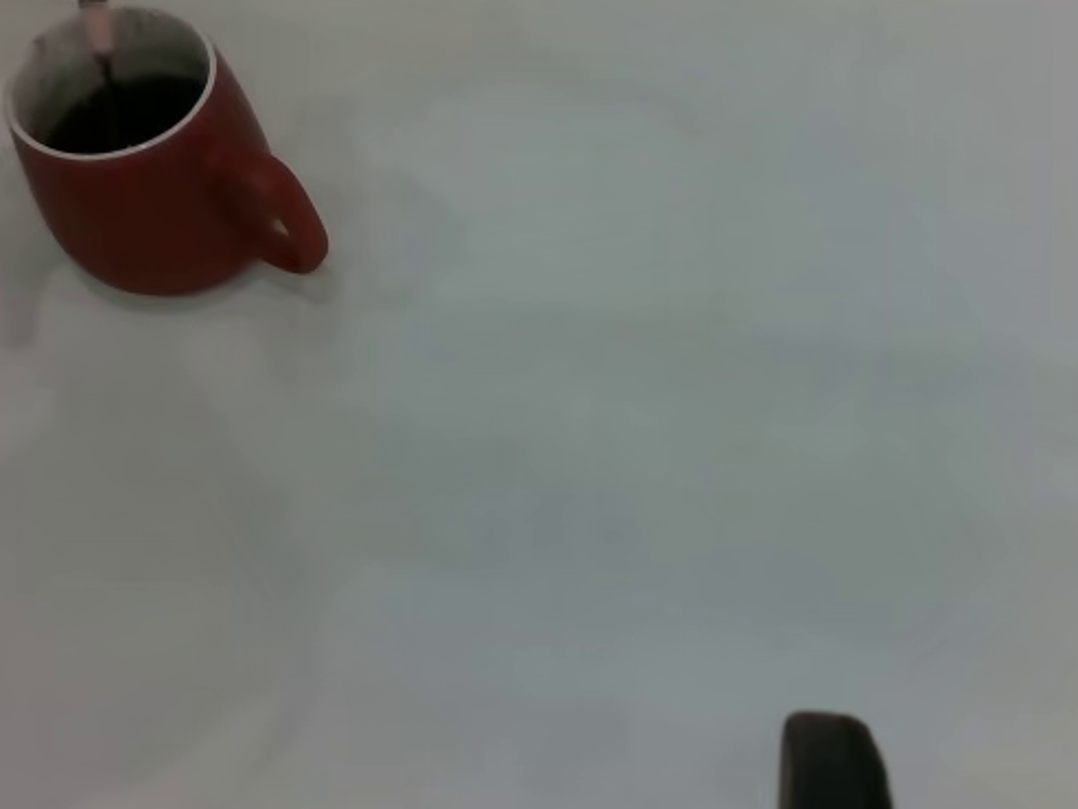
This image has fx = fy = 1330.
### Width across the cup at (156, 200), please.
About 3.8 in.

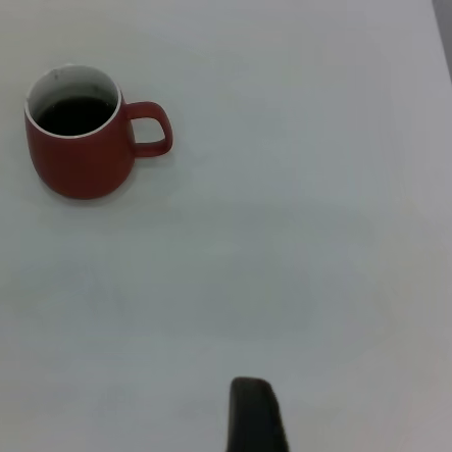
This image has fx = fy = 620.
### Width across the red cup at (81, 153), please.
About 3.9 in.

